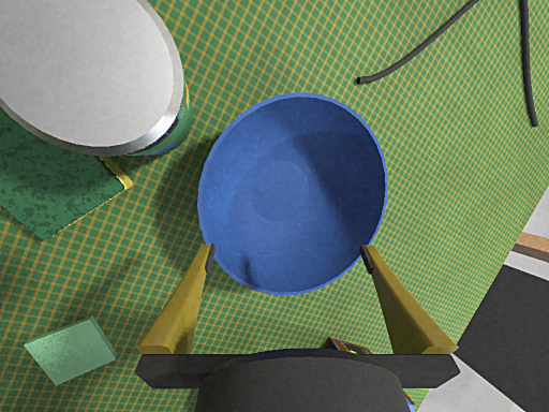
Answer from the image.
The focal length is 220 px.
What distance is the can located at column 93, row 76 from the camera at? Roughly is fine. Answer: ~9 cm
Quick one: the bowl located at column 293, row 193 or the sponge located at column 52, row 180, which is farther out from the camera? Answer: The bowl
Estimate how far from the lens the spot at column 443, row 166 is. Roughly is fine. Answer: ~31 cm
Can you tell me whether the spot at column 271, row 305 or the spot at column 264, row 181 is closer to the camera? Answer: The spot at column 264, row 181
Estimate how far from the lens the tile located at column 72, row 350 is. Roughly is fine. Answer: ~21 cm
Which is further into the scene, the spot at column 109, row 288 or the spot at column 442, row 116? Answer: The spot at column 442, row 116
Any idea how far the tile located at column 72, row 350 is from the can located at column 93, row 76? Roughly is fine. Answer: ~26 cm
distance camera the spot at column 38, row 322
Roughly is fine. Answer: ~20 cm
